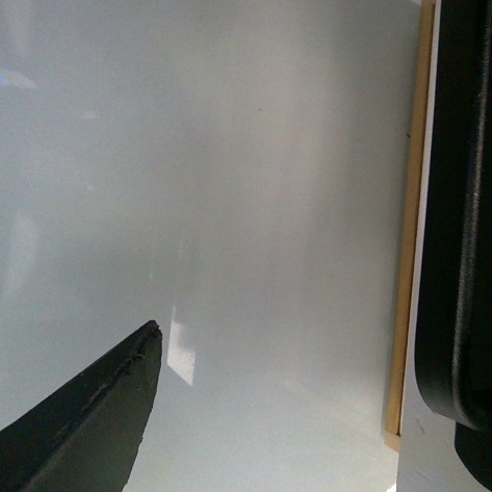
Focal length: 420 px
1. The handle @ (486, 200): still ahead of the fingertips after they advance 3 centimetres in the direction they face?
no
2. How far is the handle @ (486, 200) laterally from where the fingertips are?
3.9 centimetres right
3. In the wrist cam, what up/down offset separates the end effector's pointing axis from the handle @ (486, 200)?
2.8 centimetres up
